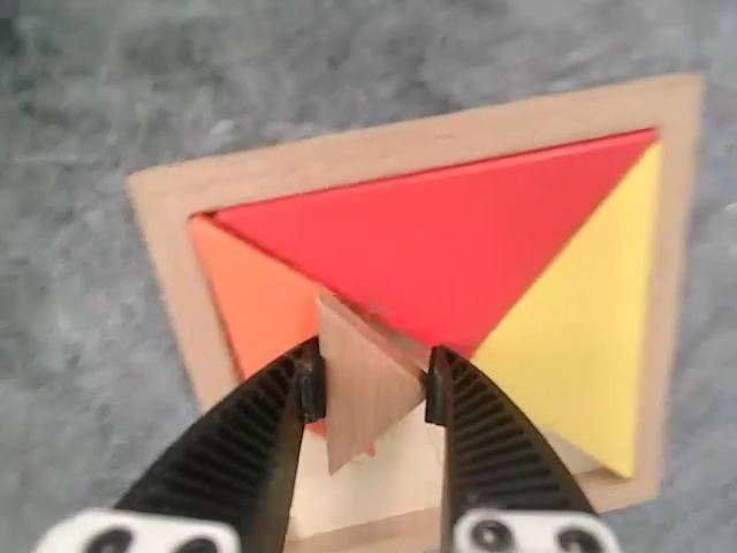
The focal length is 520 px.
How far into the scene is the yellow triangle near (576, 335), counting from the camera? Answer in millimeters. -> 146 millimeters
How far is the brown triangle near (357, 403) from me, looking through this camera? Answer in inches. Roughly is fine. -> 5 inches
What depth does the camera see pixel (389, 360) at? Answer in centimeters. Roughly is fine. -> 12 centimeters
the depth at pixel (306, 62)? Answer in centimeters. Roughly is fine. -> 12 centimeters
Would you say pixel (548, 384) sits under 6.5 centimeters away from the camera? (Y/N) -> N
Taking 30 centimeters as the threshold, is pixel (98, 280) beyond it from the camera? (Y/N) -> N
